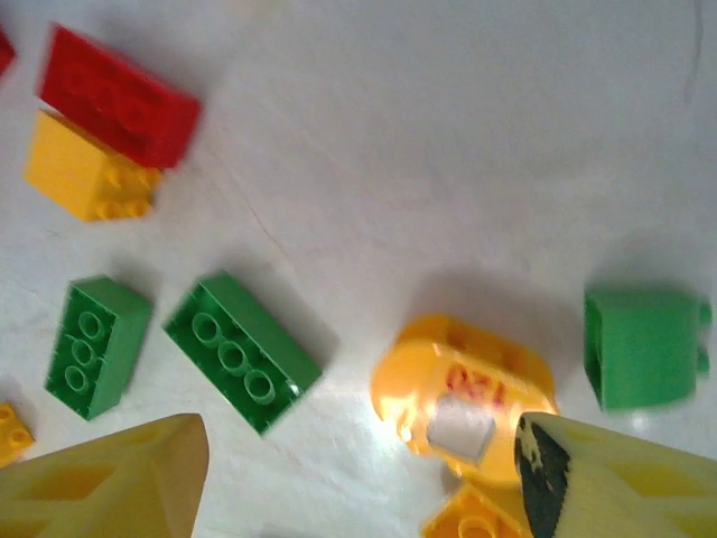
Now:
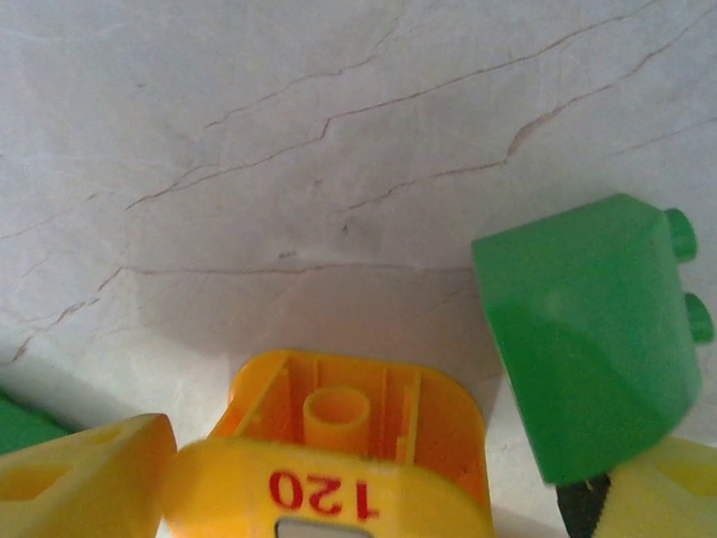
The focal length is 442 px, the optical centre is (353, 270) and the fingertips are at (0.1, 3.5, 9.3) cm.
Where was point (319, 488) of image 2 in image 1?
[477, 380]
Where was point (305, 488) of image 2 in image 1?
[469, 378]
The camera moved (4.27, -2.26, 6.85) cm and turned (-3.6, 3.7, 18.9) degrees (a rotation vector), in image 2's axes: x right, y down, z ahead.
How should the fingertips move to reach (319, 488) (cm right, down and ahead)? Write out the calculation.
Match in image 1: (477, 380)
Lens distortion: small
Corrected for the turn = (477, 380) rotated by (3.6, -3.7, -18.9) degrees = (470, 310)
Parallax in y = 310 - 488 = -178 px
Pixels from centre = 310 - 270 = 40 px
Depth = (focal length * move down - pixels from centre * move ahead) / parallax = (442 * (-2.26) - 40 * 6.85) / (-178) = (-998.92 - 274) / (-178) = -1272.92 / (-178) = 7.2 cm
Right of the camera = (x - centre x) * depth / focal length = (319 - 353) * 7.2 / 442 = -0.6 cm
Down from the camera = (y - centre y) * depth / focal length = (488 - 270) * 7.2 / 442 = 3.6 cm
From the fingertips = (right, down, depth) - fingertips = (-0.6, 3.6, 7.2) - (0.1, 3.5, 9.3) = (-0.7, 0.1, -2.1) cm
If I closed now, would that point be between the fingertips? yes
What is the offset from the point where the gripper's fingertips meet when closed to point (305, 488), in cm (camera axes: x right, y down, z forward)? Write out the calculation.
Match in image 1: (469, 378)
Lens distortion: small
Corrected for the turn = (469, 378) rotated by (3.6, -3.7, -18.9) degrees = (462, 311)
Parallax in y = 311 - 488 = -177 px
Pixels from centre = 311 - 270 = 41 px
Depth = (focal length * move down - pixels from centre * move ahead) / parallax = (442 * (-2.26) - 41 * 6.85) / (-177) = (-998.92 - 280.85) / (-177) = -1279.77 / (-177) = 7.2 cm
Right of the camera = (x - centre x) * depth / focal length = (305 - 353) * 7.2 / 442 = -0.8 cm
Down from the camera = (y - centre y) * depth / focal length = (488 - 270) * 7.2 / 442 = 3.6 cm
From the fingertips = (right, down, depth) - fingertips = (-0.8, 3.6, 7.2) - (0.1, 3.5, 9.3) = (-0.9, 0.1, -2.1) cm
If I closed now, would that point be between the fingertips? yes
